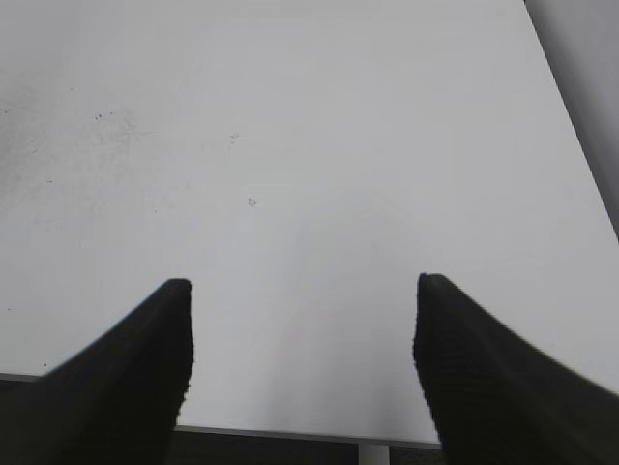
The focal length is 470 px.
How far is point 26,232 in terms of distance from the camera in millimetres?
394

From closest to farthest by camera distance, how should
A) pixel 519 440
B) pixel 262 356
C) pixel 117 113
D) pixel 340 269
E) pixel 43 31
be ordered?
1. pixel 519 440
2. pixel 262 356
3. pixel 340 269
4. pixel 117 113
5. pixel 43 31

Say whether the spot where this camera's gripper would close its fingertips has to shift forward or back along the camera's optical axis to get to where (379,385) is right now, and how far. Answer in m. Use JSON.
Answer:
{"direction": "forward", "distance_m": 0.213}

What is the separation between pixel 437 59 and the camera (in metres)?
0.56

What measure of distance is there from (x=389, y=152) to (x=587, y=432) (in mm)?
417

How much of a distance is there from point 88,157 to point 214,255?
0.17 meters

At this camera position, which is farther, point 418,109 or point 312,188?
point 418,109

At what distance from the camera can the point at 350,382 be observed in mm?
334

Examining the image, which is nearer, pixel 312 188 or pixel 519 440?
pixel 519 440

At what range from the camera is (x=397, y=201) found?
0.43m

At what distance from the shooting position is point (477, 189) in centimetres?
44.2

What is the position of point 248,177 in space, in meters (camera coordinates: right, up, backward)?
(-0.059, 0.034, -0.441)

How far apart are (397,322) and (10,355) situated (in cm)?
27.8

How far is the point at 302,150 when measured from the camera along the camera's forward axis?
0.46 m

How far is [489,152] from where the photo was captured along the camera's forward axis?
0.47 m

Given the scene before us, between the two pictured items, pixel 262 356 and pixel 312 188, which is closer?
pixel 262 356

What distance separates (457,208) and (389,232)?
71mm

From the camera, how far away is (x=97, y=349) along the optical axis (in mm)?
85

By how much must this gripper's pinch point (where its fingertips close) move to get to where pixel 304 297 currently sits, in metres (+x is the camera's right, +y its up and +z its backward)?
(-0.005, -0.039, -0.249)

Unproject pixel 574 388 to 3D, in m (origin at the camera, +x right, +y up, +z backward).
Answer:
(0.040, -0.026, -0.072)

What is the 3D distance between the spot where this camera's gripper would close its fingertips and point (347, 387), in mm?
233

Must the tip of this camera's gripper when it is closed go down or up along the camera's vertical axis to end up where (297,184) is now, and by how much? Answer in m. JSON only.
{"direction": "up", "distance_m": 0.053}

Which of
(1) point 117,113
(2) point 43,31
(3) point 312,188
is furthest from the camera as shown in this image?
(2) point 43,31

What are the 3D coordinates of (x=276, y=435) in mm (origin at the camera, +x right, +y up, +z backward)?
(-24, -145, -315)

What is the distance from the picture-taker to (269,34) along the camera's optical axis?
0.57 m

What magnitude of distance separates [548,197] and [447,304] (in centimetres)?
39.2

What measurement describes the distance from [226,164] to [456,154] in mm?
224
